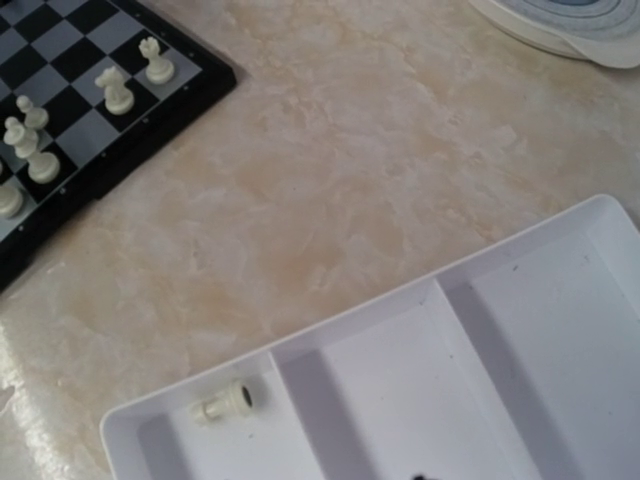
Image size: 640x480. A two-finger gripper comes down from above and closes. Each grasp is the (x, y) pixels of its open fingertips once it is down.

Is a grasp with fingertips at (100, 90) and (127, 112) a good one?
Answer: Yes

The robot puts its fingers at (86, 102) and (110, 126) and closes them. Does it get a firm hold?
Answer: No

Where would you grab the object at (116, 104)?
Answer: [[86, 111], [151, 92]]

